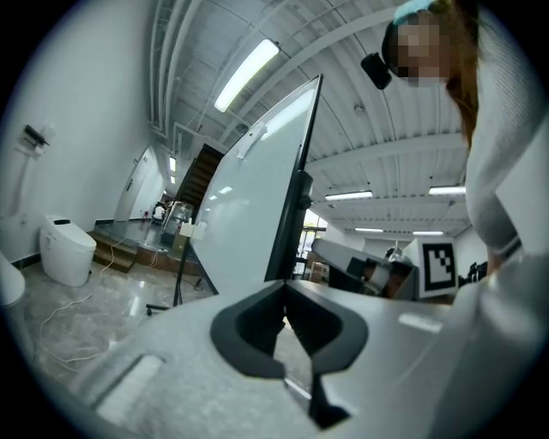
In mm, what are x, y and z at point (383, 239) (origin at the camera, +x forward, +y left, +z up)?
(3749, -3719, -762)

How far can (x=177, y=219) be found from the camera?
2.588m

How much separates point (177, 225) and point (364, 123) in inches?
155.29

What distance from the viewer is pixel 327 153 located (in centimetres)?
208.5

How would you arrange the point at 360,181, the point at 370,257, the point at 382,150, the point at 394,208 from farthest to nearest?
the point at 394,208, the point at 360,181, the point at 382,150, the point at 370,257

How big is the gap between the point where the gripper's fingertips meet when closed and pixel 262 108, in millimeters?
2156

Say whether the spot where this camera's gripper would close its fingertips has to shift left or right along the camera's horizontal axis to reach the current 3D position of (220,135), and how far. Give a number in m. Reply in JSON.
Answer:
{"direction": "left", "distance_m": 1.167}

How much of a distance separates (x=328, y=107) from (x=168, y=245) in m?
3.596

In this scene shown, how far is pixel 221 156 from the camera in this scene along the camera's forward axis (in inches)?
109.36

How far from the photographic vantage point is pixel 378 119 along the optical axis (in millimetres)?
1137

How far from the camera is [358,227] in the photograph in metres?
4.009

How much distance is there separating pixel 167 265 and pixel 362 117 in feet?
11.617

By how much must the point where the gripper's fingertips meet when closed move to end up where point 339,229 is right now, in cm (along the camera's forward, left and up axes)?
(422.7, -218.9, -35.4)

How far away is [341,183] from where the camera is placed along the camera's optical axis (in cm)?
277.4

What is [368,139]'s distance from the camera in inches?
58.50

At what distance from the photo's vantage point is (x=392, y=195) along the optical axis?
2473 mm

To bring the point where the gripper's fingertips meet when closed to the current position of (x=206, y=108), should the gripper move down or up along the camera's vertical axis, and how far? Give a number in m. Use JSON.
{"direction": "up", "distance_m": 1.776}

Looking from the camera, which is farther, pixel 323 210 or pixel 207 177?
pixel 323 210

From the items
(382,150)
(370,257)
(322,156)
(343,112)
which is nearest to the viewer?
(370,257)

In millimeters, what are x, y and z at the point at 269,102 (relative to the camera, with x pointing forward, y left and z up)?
(1402, 105, 1565)

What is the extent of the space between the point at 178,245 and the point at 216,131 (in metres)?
2.363

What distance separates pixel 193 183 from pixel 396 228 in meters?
6.329

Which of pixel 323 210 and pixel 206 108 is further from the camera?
pixel 323 210

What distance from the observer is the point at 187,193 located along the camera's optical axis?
124.91 inches

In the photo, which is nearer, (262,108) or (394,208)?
(262,108)

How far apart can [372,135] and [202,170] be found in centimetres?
362.7

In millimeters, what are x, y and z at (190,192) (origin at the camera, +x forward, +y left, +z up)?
(3216, 2474, 722)
